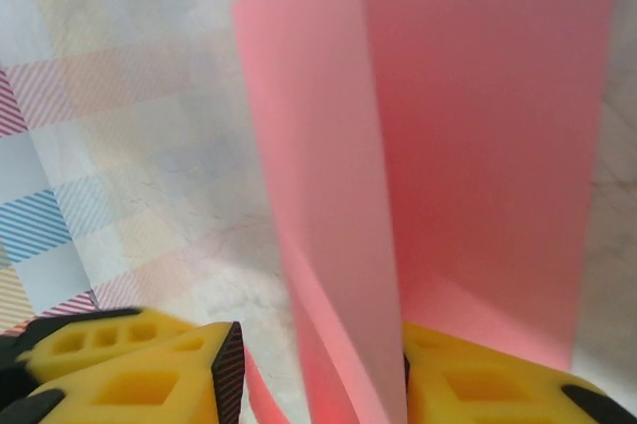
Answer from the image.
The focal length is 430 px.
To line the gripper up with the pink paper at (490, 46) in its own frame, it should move 3.4 cm to the right and 6.1 cm up.
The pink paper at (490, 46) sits 7.1 cm from the gripper's fingertips.
